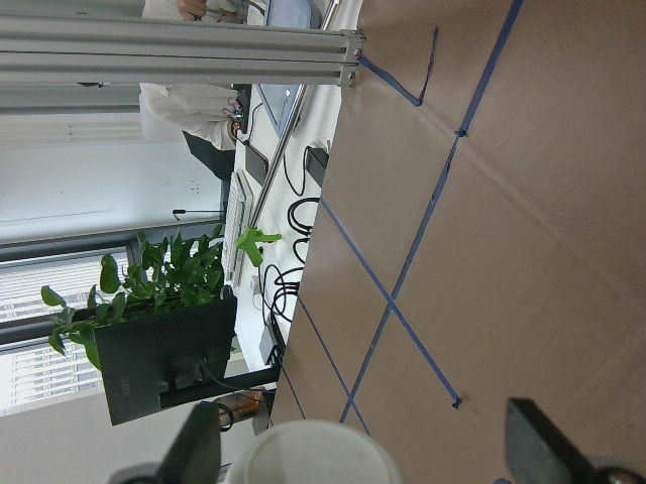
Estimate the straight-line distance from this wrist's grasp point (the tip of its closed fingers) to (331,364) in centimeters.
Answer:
69.0

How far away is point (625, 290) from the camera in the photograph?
1.123 ft

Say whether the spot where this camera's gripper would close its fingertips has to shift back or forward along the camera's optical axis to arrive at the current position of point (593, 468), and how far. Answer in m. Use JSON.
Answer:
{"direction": "back", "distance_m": 0.051}

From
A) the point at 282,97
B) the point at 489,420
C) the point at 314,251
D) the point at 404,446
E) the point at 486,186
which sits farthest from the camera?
the point at 282,97

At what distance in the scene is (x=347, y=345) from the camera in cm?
76.2

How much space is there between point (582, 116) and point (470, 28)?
148 millimetres

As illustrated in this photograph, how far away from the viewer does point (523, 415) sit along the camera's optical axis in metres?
0.131

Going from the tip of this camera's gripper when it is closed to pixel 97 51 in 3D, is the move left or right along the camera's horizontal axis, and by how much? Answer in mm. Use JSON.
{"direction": "left", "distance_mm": 241}

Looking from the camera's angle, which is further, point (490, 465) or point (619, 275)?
point (490, 465)

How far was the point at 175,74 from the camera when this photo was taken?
1.692ft

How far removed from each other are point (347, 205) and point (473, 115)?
0.910 ft

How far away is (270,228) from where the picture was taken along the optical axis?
4.111 feet

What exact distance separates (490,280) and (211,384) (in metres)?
0.953

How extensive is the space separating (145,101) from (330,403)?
1.231m

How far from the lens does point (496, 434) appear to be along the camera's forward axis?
48.4 cm

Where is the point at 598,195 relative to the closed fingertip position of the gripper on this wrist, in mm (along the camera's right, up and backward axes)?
(193, 93, -191)

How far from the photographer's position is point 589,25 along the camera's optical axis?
33.9 cm

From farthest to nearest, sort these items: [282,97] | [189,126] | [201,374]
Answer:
1. [189,126]
2. [201,374]
3. [282,97]

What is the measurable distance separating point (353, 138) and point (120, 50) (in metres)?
0.310

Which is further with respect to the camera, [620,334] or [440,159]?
[440,159]

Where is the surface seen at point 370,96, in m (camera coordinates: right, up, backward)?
(0.059, 0.187, -0.602)

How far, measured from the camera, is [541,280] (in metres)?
0.407

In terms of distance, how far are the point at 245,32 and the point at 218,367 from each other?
93.6 centimetres

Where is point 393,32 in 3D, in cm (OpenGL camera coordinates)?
(7.9, 24.3, -54.4)

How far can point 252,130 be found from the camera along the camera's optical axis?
1264 millimetres

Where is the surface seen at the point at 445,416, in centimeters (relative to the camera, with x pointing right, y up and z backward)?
(14.3, -20.7, -55.6)

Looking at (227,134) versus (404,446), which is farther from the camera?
(227,134)
